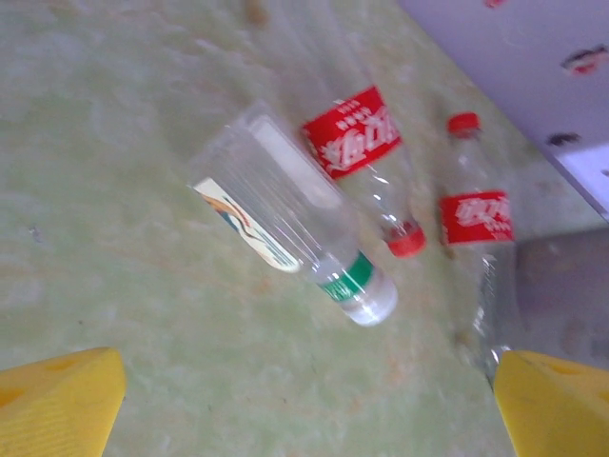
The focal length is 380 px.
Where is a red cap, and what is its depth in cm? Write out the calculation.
Position in the image: (411, 243)
Edges: (392, 252), (425, 237)
Span in pixels = sqrt((425 - 392)**2 + (252 - 237)**2) = 36 px
True span ~ 2.8 cm
Distance = focal length * true span / span in pixels = 380 * 2.8 / 36 = 29.6 cm
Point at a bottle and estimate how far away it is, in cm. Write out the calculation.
Position in the image: (337, 107)
Edges: (306, 140), (381, 97)
Span in pixels = sqrt((381 - 306)**2 + (140 - 97)**2) = 86 px
True span ~ 6.0 cm
Distance = focal length * true span / span in pixels = 380 * 6.0 / 86 = 26.5 cm
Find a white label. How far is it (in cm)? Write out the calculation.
Position in the image: (257, 237)
Edges: (199, 182), (293, 272)
Span in pixels = sqrt((293 - 199)**2 + (272 - 182)**2) = 130 px
True span ~ 7.8 cm
Distance = focal length * true span / span in pixels = 380 * 7.8 / 130 = 22.8 cm
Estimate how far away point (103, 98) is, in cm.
21.3
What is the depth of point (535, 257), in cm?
38.3
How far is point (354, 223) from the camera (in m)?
0.245
